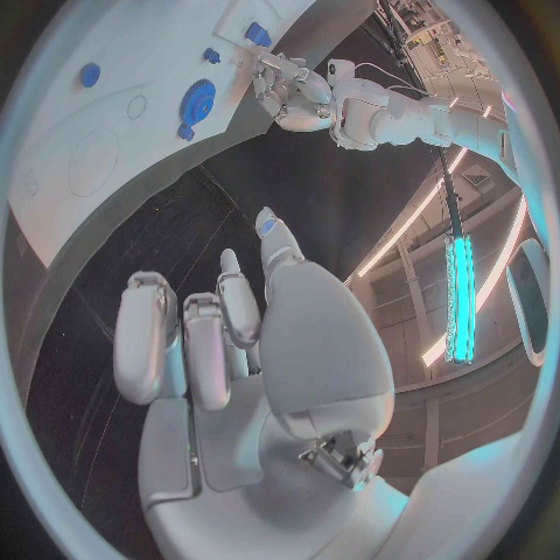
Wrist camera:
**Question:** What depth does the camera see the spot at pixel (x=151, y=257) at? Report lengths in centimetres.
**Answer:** 60.6 centimetres

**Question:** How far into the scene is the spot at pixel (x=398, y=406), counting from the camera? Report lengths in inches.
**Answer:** 47.2 inches

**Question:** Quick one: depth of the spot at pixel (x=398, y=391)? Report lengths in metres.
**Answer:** 1.180 metres

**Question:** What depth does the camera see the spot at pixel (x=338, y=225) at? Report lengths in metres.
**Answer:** 1.108 metres

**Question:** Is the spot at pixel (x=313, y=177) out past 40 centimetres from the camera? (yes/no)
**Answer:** yes

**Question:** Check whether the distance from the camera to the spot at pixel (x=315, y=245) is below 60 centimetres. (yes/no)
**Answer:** no

